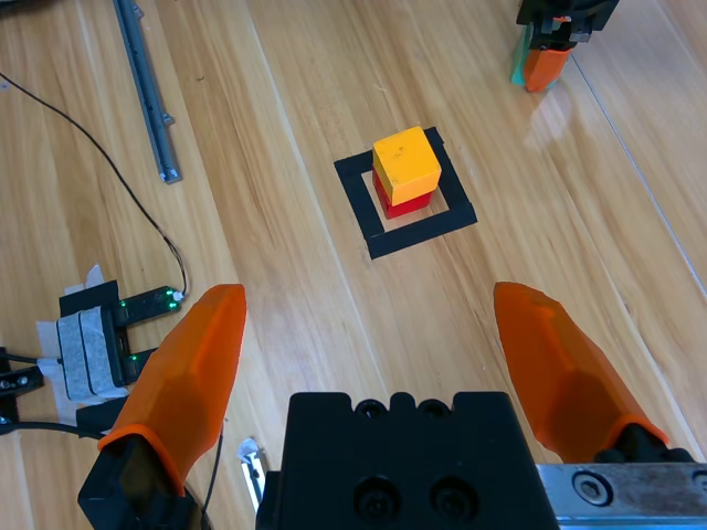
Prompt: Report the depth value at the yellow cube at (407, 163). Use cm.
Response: Somewhere near 32.2 cm.

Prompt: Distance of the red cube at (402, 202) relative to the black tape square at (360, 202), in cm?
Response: My estimate is 5.8 cm.

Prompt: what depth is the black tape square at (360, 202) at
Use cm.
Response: The black tape square at (360, 202) sits about 40.2 cm away.

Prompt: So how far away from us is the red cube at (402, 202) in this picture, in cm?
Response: Approximately 35.5 cm.

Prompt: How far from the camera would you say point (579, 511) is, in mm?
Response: That's 69 mm.

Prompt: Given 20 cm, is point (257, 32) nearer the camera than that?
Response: No

